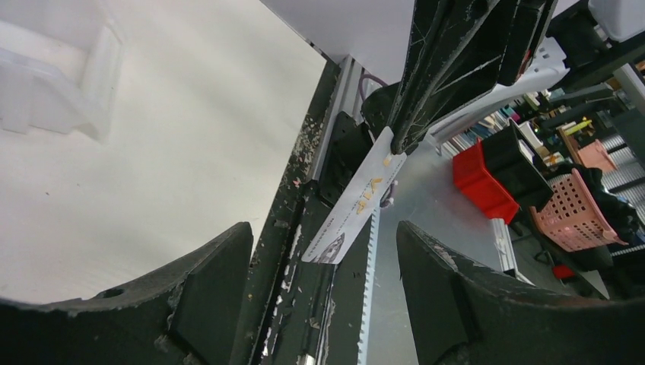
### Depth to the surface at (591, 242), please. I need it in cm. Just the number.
104.6

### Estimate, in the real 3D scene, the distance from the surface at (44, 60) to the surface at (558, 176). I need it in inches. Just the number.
49.5

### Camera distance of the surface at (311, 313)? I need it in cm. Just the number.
35.2

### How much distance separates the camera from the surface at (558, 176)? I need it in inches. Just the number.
41.3

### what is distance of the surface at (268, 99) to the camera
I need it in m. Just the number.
0.468

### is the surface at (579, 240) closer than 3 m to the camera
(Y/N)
Y

